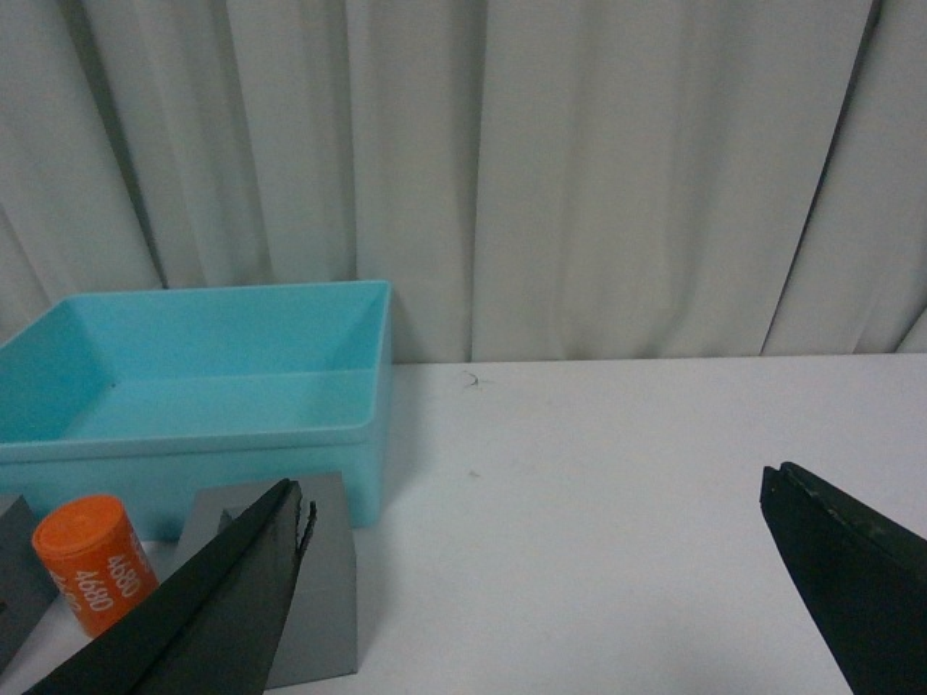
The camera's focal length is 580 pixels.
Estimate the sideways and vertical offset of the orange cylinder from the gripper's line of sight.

Left 21.5 centimetres, down 17.9 centimetres.

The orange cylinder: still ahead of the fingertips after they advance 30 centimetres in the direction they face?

No.

